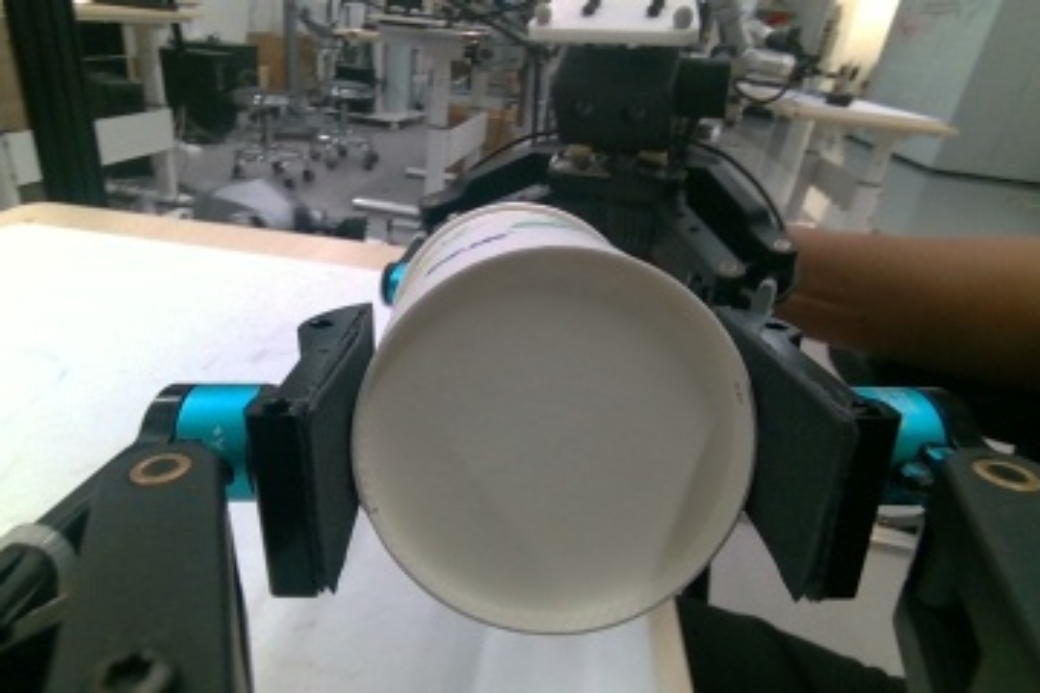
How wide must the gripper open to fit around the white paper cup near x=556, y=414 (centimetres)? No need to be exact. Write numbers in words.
Five centimetres
